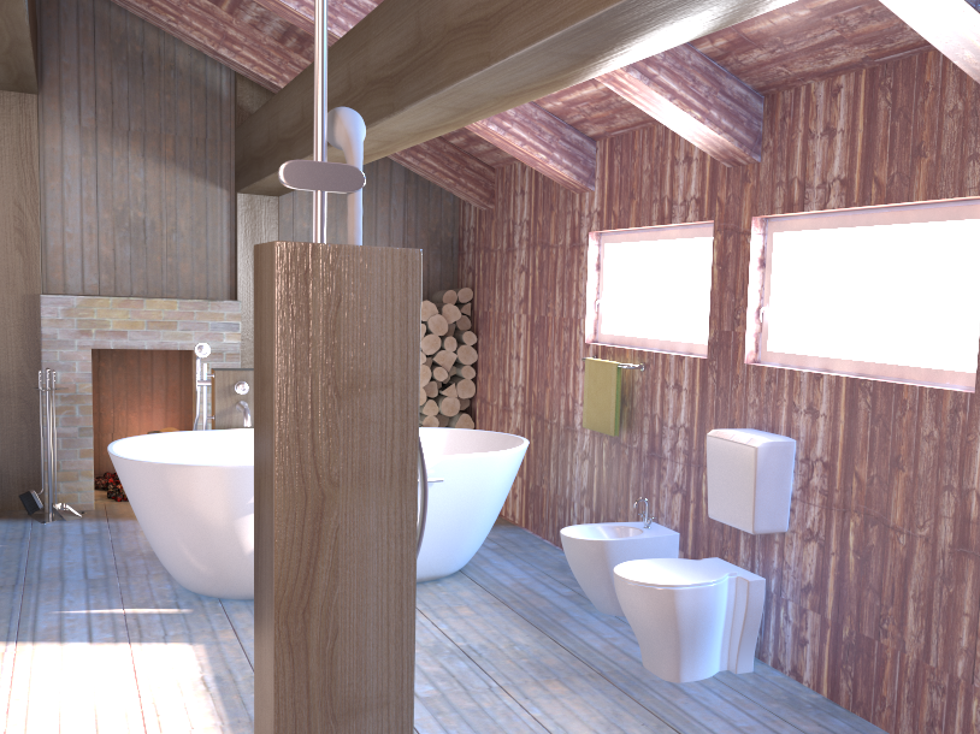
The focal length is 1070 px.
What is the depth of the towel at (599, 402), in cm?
531.2
